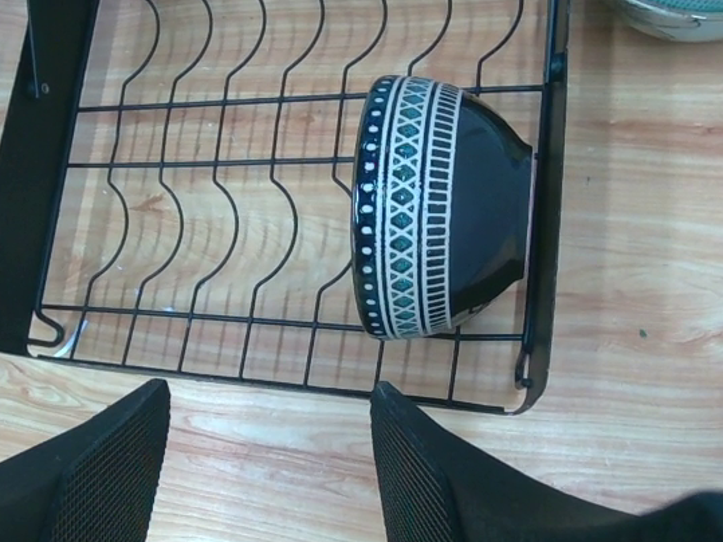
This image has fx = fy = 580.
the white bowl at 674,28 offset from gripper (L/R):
right: 0.184 metres
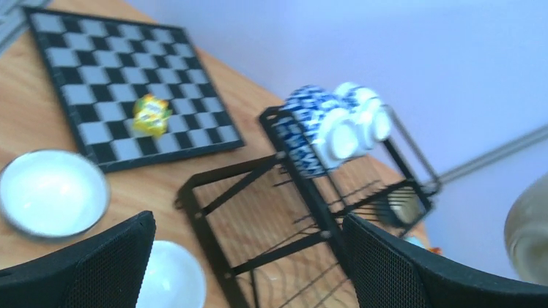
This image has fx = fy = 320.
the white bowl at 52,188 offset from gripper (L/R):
left: 0.252 metres
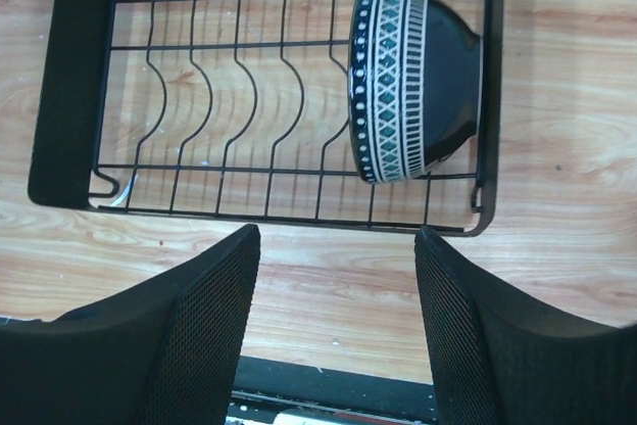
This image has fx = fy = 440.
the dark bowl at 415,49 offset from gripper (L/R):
right: 0.034 metres
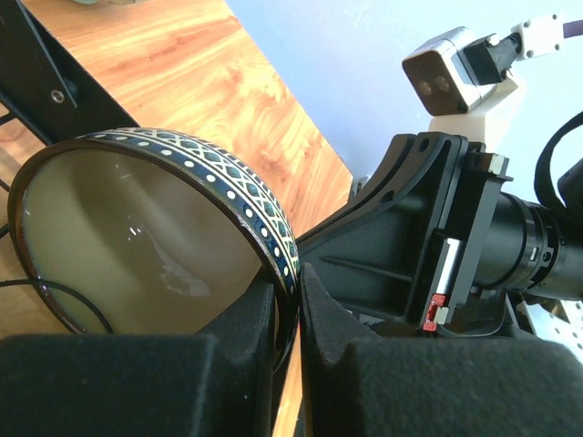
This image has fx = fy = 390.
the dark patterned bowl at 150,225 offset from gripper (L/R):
left: 0.054 metres
